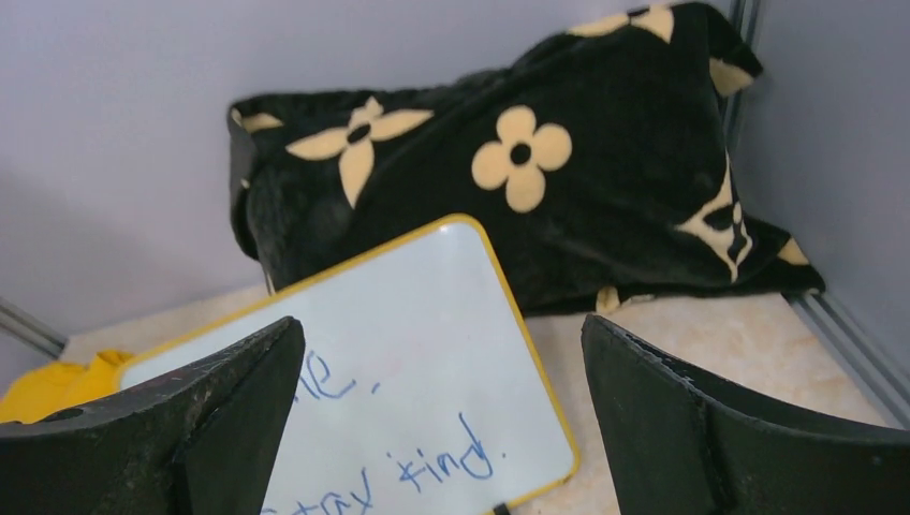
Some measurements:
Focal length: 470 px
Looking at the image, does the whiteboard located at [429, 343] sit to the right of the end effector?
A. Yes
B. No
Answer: B
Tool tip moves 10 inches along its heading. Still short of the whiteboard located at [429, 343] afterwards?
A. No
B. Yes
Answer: A
